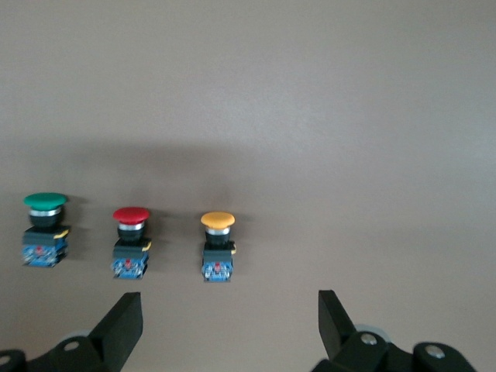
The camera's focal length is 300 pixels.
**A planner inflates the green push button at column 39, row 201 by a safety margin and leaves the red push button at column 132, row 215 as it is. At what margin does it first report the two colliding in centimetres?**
~5.9 centimetres

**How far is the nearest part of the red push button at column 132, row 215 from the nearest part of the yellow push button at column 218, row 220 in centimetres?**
~6.0 centimetres

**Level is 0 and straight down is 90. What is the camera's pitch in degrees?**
~79 degrees

